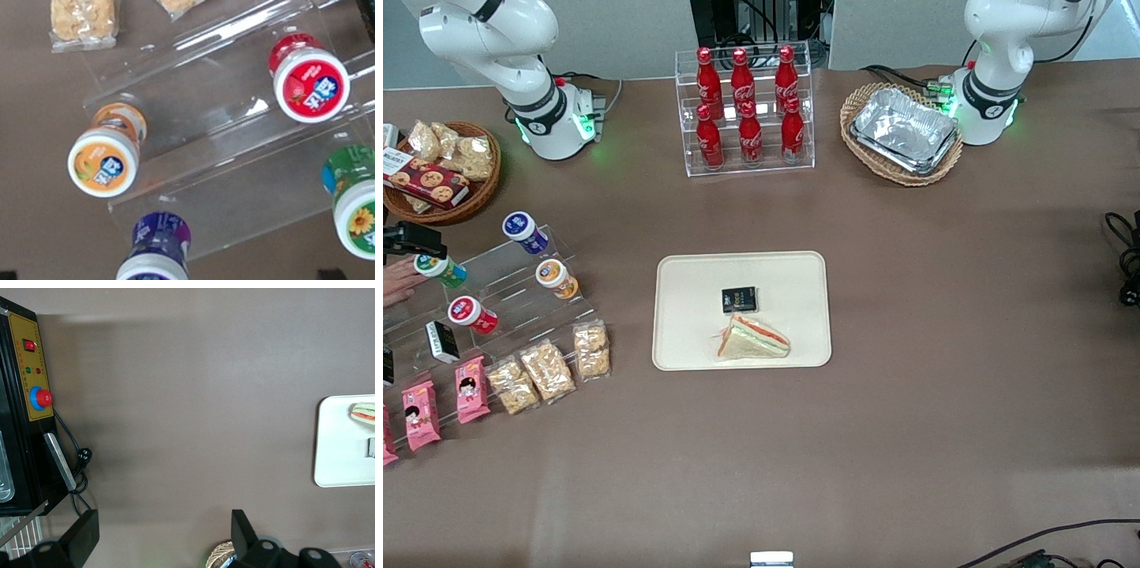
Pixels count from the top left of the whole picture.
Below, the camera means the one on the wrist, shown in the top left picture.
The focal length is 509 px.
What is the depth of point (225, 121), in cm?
56.0
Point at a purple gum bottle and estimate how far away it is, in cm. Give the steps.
Position in the image: (153, 274)
Edges: (119, 269), (187, 271)
Size in the image = sqrt((187 - 119)^2 + (271 - 269)^2) = 68 px
Real size: about 4.9 cm
Distance = focal length * real size / size in the image = 509 * 4.9 / 68 = 36.7 cm
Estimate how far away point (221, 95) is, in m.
0.552
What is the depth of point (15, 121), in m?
0.576
